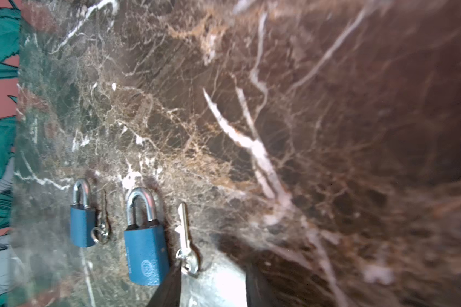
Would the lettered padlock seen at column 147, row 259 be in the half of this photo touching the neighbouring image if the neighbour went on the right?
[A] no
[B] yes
A

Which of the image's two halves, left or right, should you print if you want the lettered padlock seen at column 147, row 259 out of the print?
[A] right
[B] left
A

